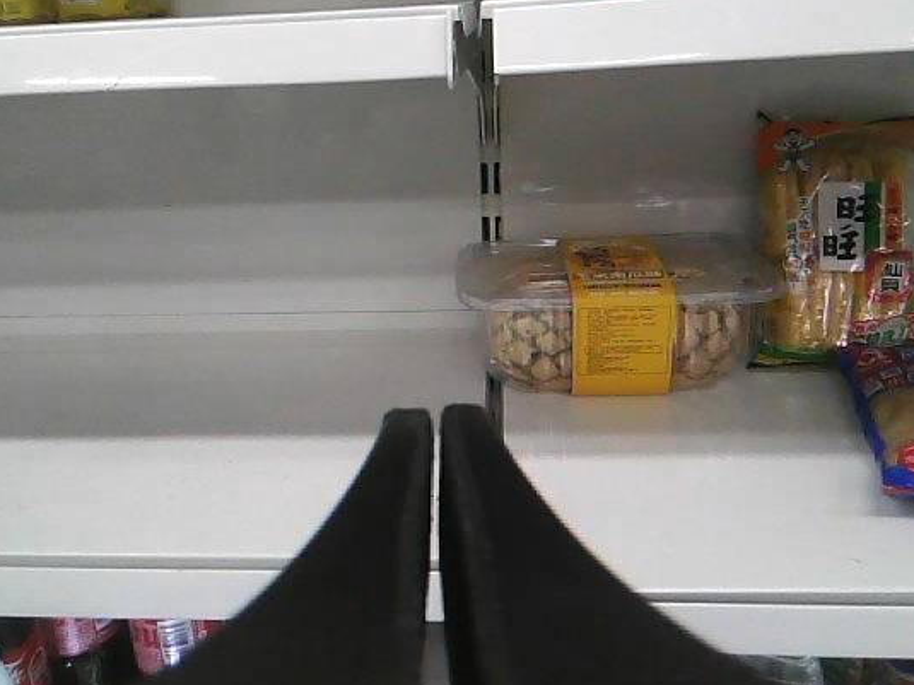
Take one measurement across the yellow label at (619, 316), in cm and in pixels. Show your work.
Real span ≈ 7.2 cm
Edge pixels: (572, 319), (674, 313)
Apparent span = √((674 − 572)² + (319 − 313)²) = 102 px
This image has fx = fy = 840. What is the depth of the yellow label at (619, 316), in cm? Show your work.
Depth = focal length × real span ÷ apparent span = 840 × 7.2 ÷ 102 = 59.3 cm
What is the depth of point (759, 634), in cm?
43.0
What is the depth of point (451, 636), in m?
0.091
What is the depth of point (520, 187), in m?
0.754
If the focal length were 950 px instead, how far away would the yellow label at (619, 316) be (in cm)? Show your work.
Depth = focal length × real span ÷ apparent span = 950 × 7.2 ÷ 102 = 67.1 cm
